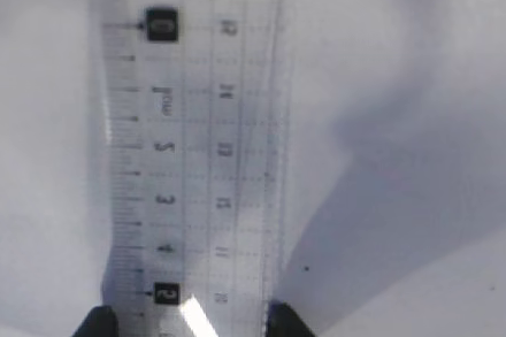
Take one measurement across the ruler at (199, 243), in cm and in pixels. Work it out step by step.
Physical span: about 3.3 cm
Edge pixels: (113, 246), (280, 242)
Span in the image = sqrt((280 - 113)^2 + (246 - 242)^2) = 167 px
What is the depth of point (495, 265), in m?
0.11
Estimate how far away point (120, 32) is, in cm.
9.1
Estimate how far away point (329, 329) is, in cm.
12.0
